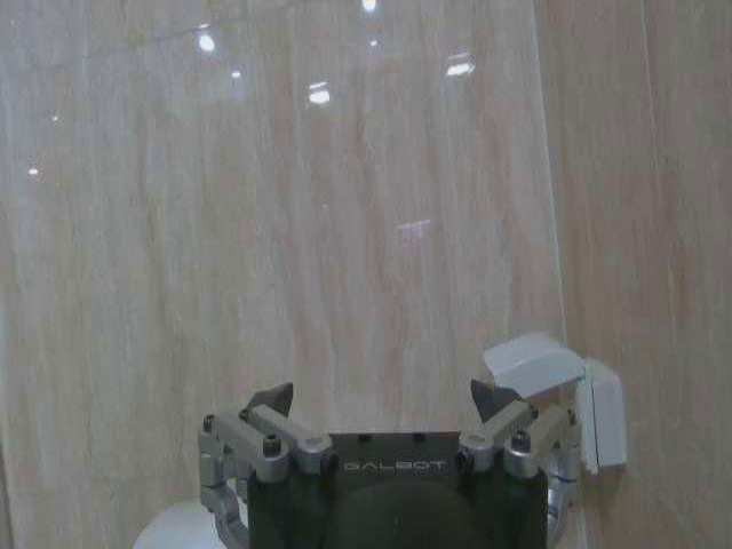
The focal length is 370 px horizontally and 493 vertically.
Query: From the camera, how far is point (336,135) in centimetres?
Result: 53.4
Query: depth of point (498,182)
(Unit: centimetres)
Result: 51.2
Query: what is distance of point (484,313) to the camera
(Unit: centimetres)
Result: 51.2
Query: What distance is point (227,224) from the camera at in centimetres?
Result: 55.1
Query: How far back from the lens is point (180,223) in centimetres?
Result: 55.9
